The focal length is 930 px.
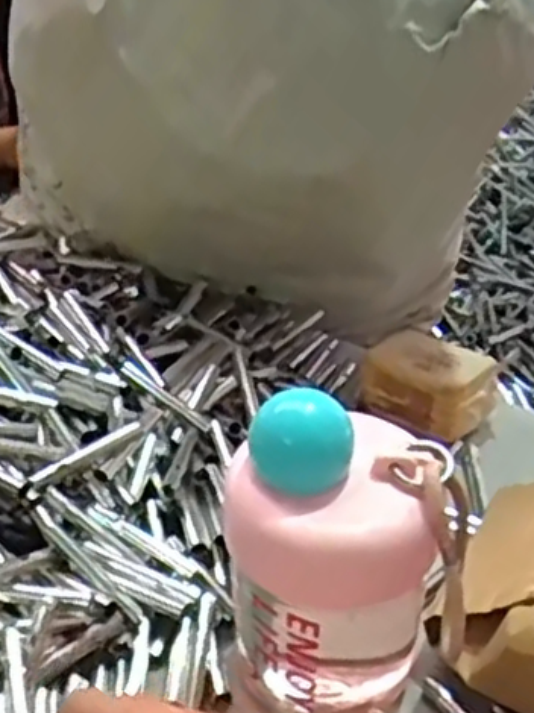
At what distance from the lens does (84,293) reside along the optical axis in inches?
25.13

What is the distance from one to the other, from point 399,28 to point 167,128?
0.563 feet

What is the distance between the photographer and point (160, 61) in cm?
57.8

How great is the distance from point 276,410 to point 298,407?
1.1 cm

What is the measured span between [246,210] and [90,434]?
18.5 cm

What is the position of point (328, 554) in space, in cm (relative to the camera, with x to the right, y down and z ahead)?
(2.4, 7.7, 35.6)

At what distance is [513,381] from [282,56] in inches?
20.11

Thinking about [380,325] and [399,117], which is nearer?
[399,117]

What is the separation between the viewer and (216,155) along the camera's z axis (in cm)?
59.5

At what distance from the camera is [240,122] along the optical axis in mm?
573

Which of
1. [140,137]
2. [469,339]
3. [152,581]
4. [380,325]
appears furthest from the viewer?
[469,339]

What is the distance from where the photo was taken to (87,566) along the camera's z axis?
46.6 cm

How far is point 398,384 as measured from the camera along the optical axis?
611 millimetres

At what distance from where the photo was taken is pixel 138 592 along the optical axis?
0.462 metres

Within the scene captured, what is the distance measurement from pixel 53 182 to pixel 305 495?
441 mm

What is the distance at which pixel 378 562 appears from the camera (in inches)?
14.14

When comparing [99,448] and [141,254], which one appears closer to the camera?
[99,448]

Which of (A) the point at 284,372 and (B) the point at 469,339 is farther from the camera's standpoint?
(B) the point at 469,339

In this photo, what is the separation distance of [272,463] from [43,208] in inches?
18.84

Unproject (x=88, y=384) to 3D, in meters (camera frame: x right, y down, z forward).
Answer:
(-0.105, 0.017, 0.556)

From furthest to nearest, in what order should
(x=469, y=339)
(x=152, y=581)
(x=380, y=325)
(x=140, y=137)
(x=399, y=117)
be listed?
(x=469, y=339)
(x=380, y=325)
(x=140, y=137)
(x=399, y=117)
(x=152, y=581)

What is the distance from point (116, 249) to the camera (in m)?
0.745

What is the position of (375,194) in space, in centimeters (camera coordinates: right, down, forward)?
(6.7, -9.9, 57.9)
